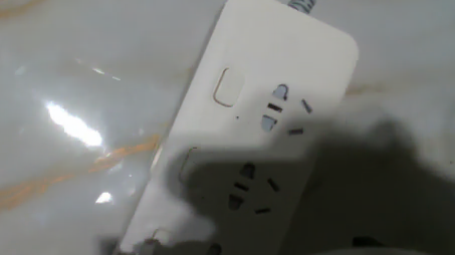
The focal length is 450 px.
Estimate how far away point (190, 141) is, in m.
0.22
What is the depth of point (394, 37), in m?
0.26
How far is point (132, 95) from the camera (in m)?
0.24
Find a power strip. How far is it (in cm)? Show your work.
Position in the image: (234, 161)
Opposite edges: (177, 117), (309, 172)
Size in pixels = sqrt((309 - 177)^2 + (172 - 117)^2) = 143 px
True size ≈ 7.1 cm
Distance = focal length * true size / size in pixels = 450 * 7.1 / 143 = 22.3 cm
